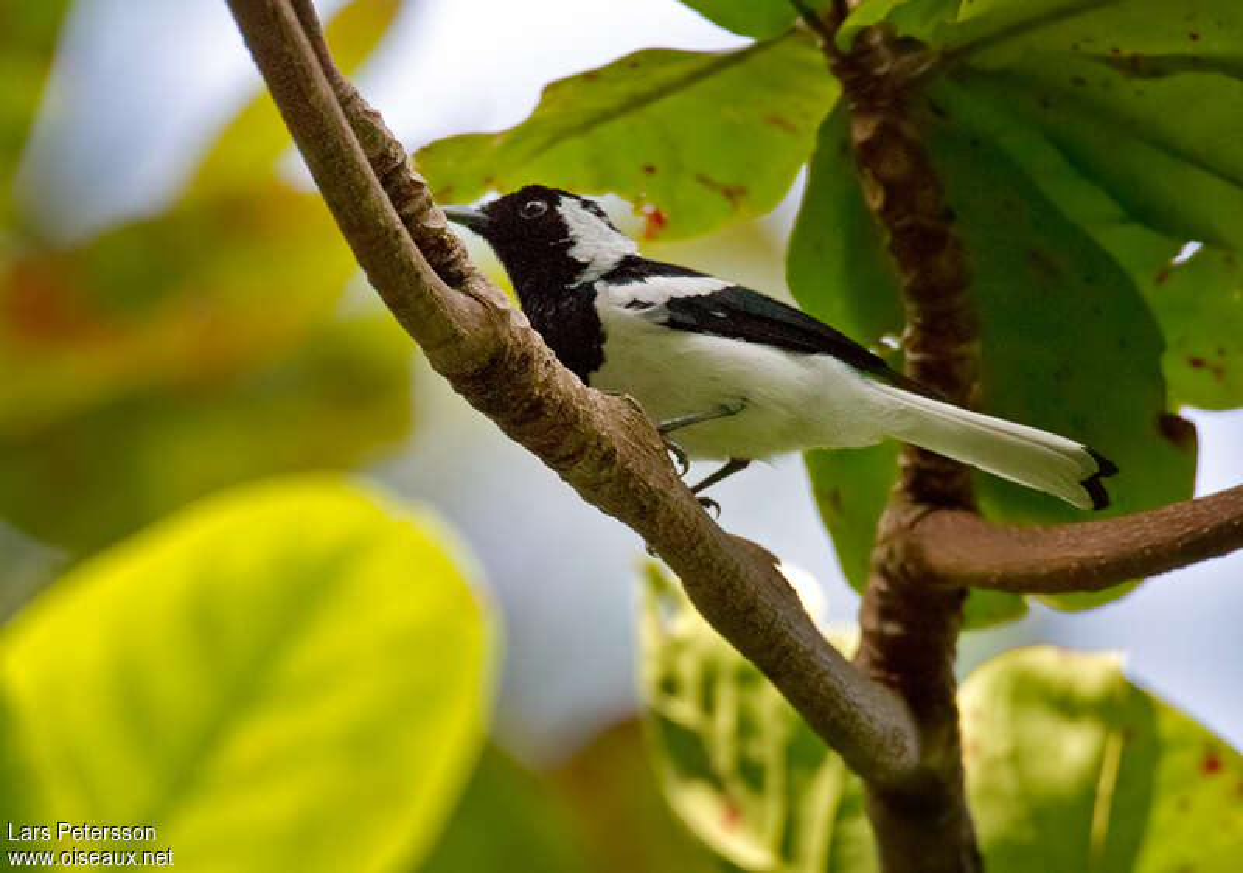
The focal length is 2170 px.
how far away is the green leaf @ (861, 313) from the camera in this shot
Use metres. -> 0.449
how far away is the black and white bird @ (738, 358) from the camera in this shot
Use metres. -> 0.482
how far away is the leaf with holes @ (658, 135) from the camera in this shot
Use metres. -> 0.427
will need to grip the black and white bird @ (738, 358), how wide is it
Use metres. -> 0.044
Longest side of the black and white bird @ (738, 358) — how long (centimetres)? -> 15.6
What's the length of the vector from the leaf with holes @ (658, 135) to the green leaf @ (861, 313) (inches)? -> 2.3
